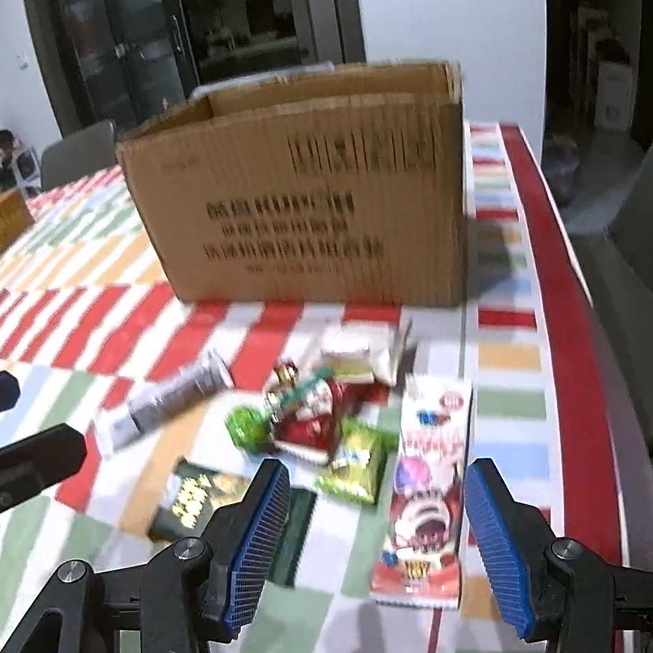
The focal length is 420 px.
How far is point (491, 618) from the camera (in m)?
0.156
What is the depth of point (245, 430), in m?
0.217
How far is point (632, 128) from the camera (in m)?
2.596
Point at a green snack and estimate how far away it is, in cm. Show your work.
Location: (354, 477)
Opposite edges: (343, 498), (367, 426)
Size in the image = √((367 − 343)² + (498 − 426)²) = 76 px
Physical size ≈ 4.0 cm
Depth = focal length × physical size / size in the image = 420 × 4.0 / 76 = 22.1 cm
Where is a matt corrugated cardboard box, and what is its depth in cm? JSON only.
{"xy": [323, 186], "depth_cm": 23.0}
